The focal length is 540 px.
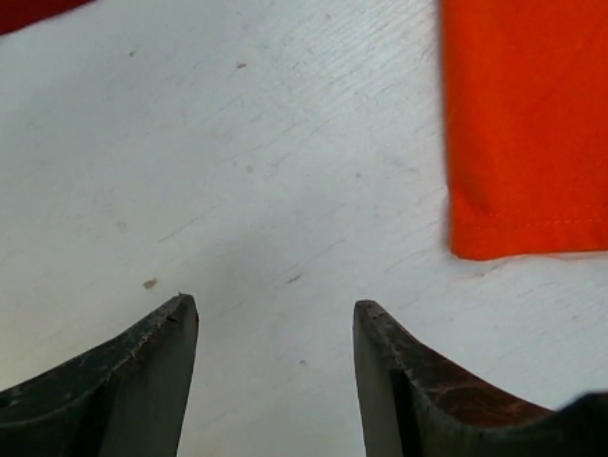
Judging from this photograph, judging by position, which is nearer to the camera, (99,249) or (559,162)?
(559,162)

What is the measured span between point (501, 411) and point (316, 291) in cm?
17.2

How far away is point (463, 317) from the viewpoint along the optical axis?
24.0 centimetres

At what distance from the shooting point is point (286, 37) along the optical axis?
22.4 centimetres

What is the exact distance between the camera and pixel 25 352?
10.08 inches

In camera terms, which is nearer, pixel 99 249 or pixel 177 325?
pixel 177 325

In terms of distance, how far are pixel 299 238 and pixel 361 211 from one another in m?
0.030

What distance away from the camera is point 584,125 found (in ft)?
0.716

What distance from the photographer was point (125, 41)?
0.749 ft

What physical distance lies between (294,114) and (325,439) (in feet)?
0.503

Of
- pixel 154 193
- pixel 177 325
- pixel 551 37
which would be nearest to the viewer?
pixel 177 325

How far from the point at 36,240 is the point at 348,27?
170mm

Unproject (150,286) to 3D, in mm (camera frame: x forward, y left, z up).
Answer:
(246, 72, -27)

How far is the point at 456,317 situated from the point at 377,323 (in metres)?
0.131

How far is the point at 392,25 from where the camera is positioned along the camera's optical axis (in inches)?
8.71

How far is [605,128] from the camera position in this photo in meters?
0.217

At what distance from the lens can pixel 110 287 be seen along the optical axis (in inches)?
9.75

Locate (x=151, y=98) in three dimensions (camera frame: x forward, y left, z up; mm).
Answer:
(232, 66, 56)

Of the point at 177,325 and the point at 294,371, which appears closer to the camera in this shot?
the point at 177,325

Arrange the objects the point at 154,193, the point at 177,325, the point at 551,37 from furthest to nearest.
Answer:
the point at 154,193 → the point at 551,37 → the point at 177,325

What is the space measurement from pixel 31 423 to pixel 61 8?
0.699 ft

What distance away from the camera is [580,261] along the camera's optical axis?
23.3 cm

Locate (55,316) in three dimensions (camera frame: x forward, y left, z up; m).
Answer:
(0.252, 0.120, -0.042)
